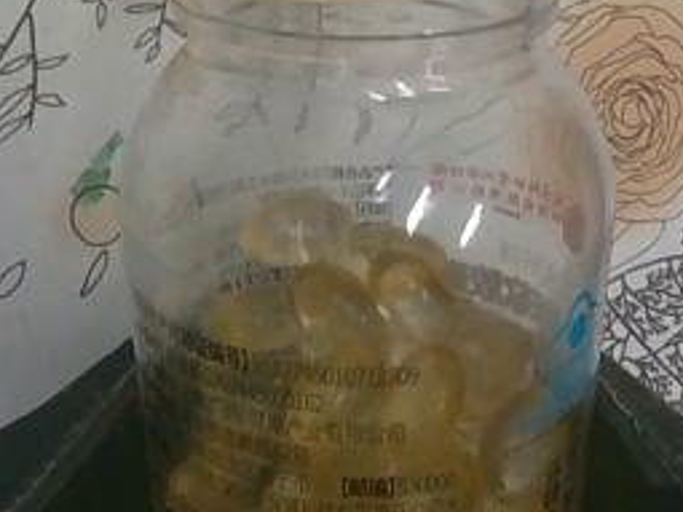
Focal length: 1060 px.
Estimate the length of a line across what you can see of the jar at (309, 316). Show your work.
Real size: about 4.8 cm
Endpoints: (137, 316), (601, 316)
Apparent size = 601 - 137 = 464 px
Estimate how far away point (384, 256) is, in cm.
9.6
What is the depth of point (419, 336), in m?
0.10
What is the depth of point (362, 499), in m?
0.10
